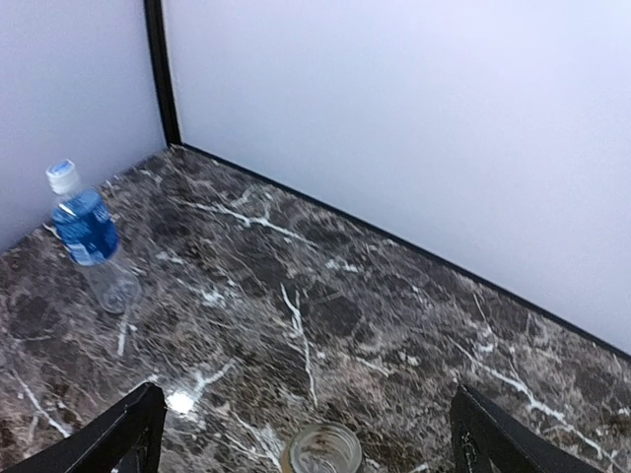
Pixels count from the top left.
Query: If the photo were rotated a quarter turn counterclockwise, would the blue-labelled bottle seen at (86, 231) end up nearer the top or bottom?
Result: bottom
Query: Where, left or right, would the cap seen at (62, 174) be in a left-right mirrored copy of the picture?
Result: right
